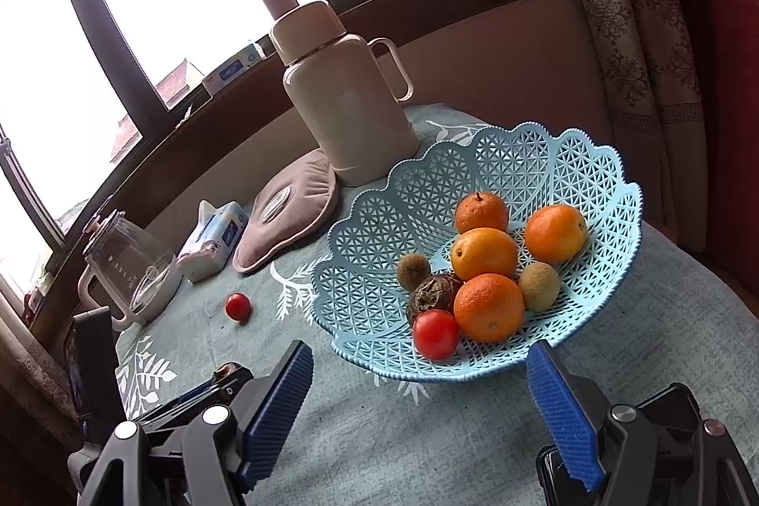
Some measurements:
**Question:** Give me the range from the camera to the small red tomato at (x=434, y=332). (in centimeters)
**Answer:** Looking through the camera, the small red tomato at (x=434, y=332) is about 17.9 centimeters away.

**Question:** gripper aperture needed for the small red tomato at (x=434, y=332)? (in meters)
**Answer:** The span of the small red tomato at (x=434, y=332) from edge to edge is 0.025 meters.

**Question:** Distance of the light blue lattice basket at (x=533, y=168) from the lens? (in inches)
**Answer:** The camera sees the light blue lattice basket at (x=533, y=168) at a depth of 10.0 inches.

